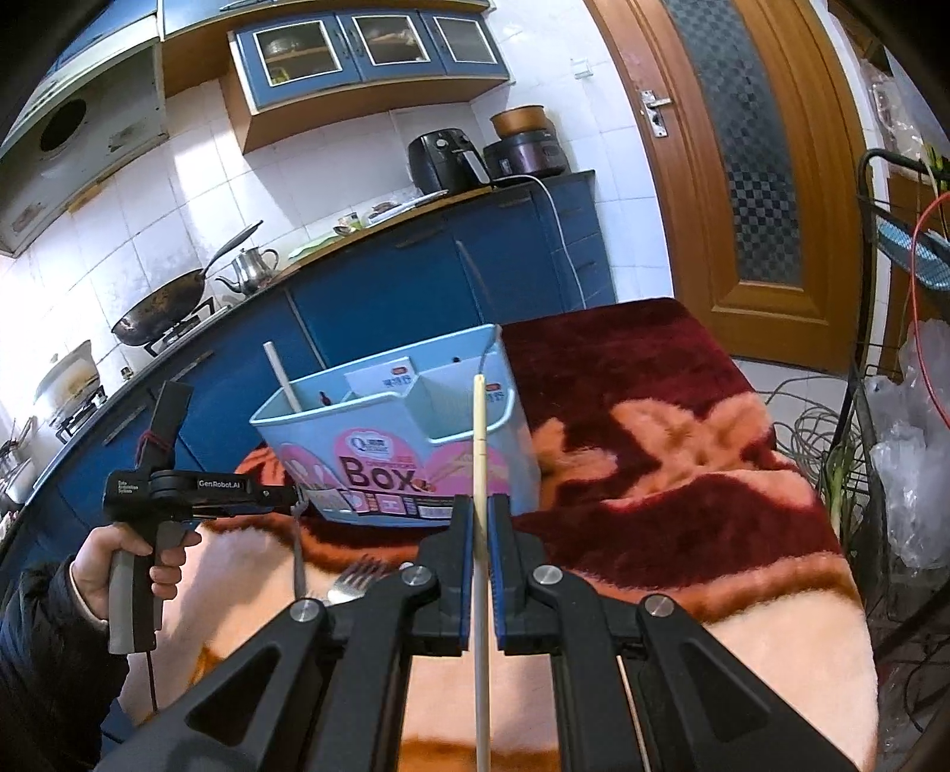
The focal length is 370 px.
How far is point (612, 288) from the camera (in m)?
1.486
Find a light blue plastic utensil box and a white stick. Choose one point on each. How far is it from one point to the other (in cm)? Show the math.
Light blue plastic utensil box: at (377, 449), depth ≈ 21.2 cm
White stick: at (268, 347), depth ≈ 26.6 cm
Gap in the image plane ≈ 13.8 cm
Depth gap = 26.6 − 21.2 = 5.4 cm
Straight-line distance = √(gap in the image plane² + depth gap²) = √(13.8² + 5.4²) = 14.8 cm
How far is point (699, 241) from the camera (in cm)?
101.3
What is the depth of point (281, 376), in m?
0.274
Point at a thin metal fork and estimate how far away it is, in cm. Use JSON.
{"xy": [361, 575], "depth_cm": 21.8}
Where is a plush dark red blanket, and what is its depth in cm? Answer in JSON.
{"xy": [668, 489], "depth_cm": 20.9}
